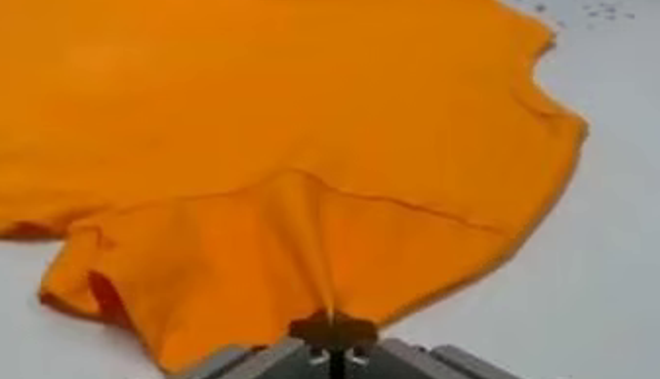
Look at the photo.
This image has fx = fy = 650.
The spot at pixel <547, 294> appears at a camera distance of 247 mm.
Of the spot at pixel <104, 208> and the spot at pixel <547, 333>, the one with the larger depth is the spot at pixel <104, 208>.
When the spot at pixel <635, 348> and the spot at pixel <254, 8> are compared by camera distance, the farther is the spot at pixel <254, 8>.
